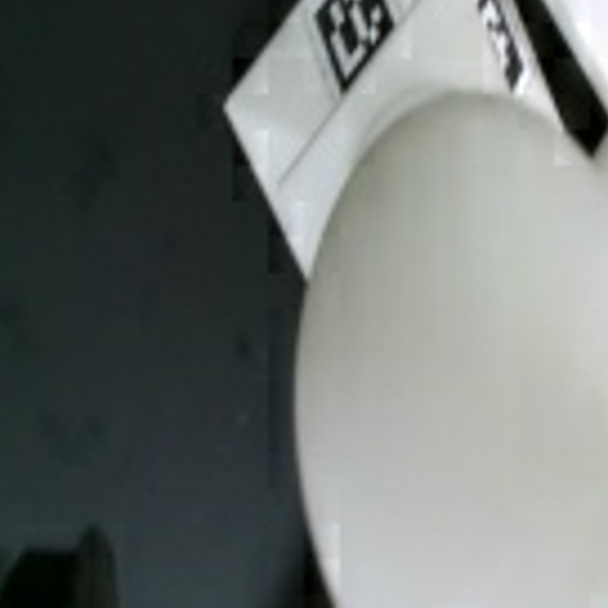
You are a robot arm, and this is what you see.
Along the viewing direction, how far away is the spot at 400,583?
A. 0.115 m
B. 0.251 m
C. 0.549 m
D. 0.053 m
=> A
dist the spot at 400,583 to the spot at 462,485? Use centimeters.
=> 1.4 cm
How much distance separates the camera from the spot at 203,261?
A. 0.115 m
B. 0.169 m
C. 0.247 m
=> C
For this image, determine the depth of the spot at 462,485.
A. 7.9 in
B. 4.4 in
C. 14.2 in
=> B
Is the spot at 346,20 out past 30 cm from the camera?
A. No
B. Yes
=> A
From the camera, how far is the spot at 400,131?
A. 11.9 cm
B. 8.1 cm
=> A
